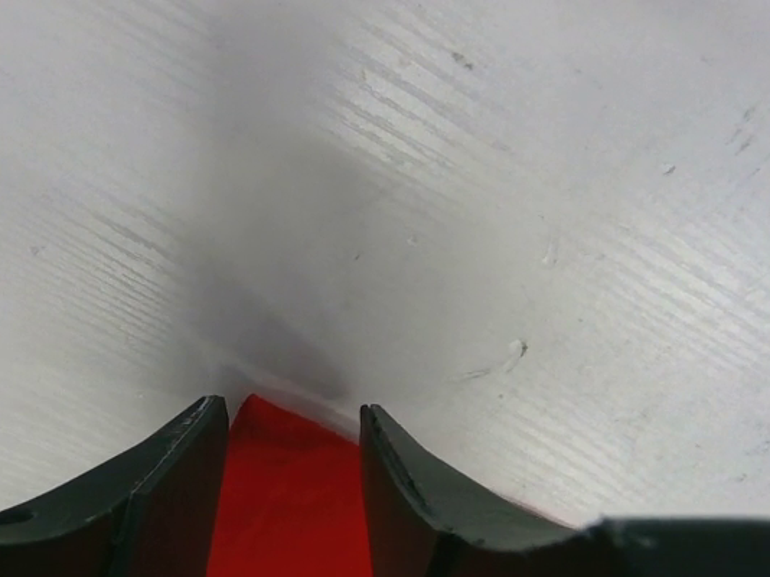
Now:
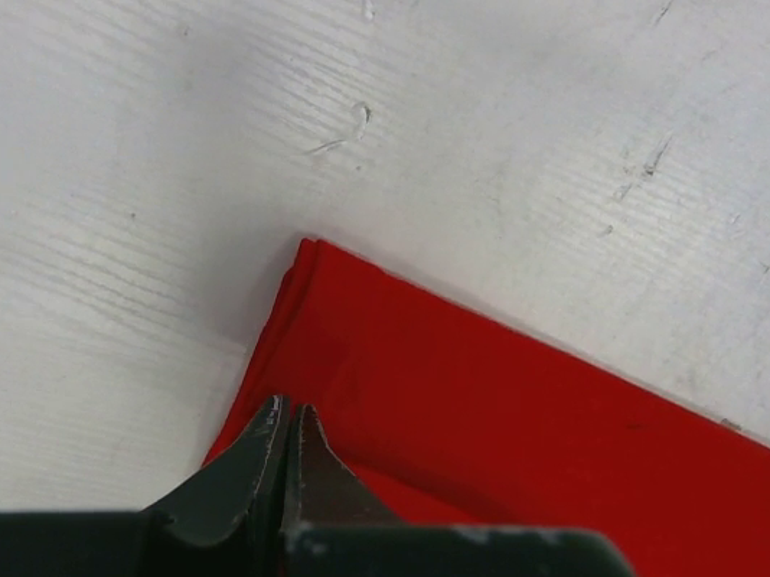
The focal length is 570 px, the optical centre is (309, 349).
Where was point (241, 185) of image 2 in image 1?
[378, 397]
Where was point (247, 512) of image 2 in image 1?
on the gripper
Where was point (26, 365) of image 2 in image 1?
hidden
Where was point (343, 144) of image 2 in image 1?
[491, 374]
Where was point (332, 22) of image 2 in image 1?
[509, 264]
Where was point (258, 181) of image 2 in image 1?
[396, 395]
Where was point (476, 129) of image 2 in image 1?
[631, 375]
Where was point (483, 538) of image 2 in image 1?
on the gripper
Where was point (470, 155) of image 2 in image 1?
[618, 397]
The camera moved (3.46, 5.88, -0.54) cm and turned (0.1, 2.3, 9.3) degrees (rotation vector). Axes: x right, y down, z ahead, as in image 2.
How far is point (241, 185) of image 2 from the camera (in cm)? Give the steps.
Same point in image 1: (378, 397)
Lens distortion: small
With the camera's turn undone = (378, 397) rotated by (-0.1, -2.3, -9.3) degrees = (362, 388)
Disparity in y = 388 - 185 = 203 px
Pixels from centre = 388 - 349 = 39 px
Depth = (focal length * move down - pixels from centre * move ahead) / disparity = (570 * 5.88 - 39 * (-0.54)) / 203 = (3351.6 - (-21.06)) / 203 = 3372.66 / 203 = 16.6 cm
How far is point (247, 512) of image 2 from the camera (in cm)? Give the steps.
Same point in image 1: it moves with the camera, so can't triangulate
Depth: about 7.6 cm
